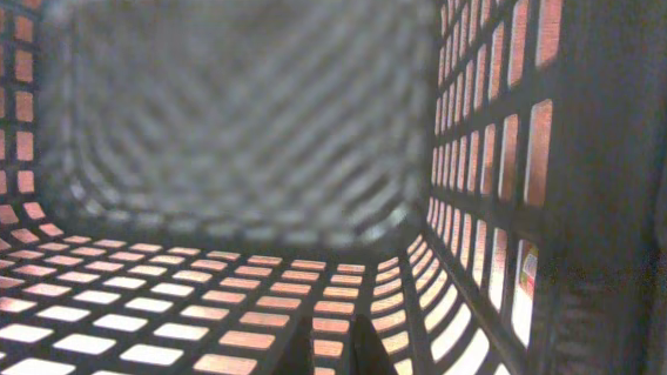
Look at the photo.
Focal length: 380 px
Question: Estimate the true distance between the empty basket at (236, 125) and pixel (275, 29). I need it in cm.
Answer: roughly 9.2 cm

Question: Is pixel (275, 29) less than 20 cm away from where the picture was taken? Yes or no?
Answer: No.

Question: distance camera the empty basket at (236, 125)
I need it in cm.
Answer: 35.3 cm from the camera.

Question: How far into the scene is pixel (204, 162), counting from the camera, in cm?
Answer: It's roughly 35.9 cm from the lens.

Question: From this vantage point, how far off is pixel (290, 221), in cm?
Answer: Looks like 34.7 cm.

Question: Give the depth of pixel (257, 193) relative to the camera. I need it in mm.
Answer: Its depth is about 352 mm.

